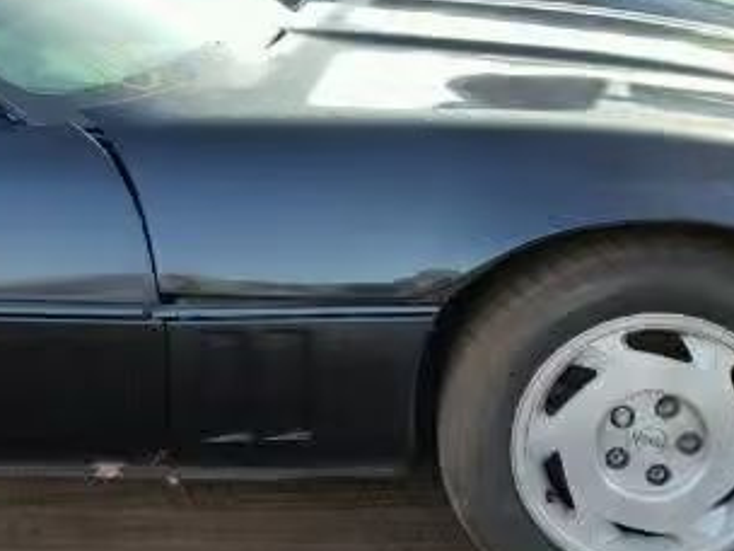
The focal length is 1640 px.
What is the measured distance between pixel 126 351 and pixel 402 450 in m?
0.49

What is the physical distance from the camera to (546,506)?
2.82 meters

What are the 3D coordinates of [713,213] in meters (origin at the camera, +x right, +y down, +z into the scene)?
(0.56, -0.10, 2.64)

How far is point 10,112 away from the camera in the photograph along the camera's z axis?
2764 millimetres

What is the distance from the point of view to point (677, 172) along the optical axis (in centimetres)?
267

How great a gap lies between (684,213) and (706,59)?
65cm

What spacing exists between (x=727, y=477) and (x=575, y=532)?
28cm

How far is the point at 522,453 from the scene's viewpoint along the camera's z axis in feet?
9.07

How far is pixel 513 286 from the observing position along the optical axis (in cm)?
271

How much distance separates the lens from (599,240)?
269 cm

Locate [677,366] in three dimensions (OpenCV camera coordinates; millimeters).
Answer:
(519, 152, 2722)

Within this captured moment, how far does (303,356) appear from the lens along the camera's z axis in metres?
2.74

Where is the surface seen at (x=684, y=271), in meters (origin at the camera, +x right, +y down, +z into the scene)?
(0.52, -0.01, 2.67)

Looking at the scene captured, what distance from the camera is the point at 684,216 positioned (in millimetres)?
2637

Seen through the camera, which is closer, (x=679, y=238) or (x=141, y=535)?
(x=679, y=238)

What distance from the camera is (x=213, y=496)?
11.0ft

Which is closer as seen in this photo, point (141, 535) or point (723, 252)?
point (723, 252)

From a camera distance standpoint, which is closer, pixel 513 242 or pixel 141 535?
pixel 513 242

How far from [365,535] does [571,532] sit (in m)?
0.51

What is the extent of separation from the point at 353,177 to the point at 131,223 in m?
0.37

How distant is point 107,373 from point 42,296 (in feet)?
0.56
